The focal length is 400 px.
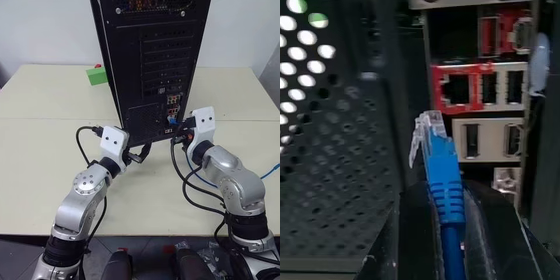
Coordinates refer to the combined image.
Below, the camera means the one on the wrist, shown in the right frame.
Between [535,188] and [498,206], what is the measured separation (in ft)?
0.312

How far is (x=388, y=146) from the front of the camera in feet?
0.510

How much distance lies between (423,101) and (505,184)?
51 mm

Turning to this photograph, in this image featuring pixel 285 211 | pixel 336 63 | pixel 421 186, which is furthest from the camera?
pixel 285 211

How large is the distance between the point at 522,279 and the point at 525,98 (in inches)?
3.53

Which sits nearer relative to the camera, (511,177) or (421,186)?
(421,186)

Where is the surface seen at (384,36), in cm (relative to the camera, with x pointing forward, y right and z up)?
(12.8, -1.1, 3.3)

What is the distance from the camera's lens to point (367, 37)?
12.8cm

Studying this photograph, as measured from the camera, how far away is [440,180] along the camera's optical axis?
0.302 ft

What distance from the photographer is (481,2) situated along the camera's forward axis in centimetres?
12.1

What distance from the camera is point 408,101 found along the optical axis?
0.468 ft

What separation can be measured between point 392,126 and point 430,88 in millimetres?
21

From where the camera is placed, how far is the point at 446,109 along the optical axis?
146 millimetres

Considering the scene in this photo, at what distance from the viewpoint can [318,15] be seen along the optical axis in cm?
12.3

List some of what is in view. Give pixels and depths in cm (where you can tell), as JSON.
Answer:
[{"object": "blue ethernet cable", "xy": [445, 204]}, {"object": "port", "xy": [455, 89], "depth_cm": 14.1}]

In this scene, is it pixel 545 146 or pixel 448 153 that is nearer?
pixel 448 153

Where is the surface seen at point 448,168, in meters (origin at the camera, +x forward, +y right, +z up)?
(0.097, 0.007, -0.007)

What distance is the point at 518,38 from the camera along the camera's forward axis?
0.128 meters
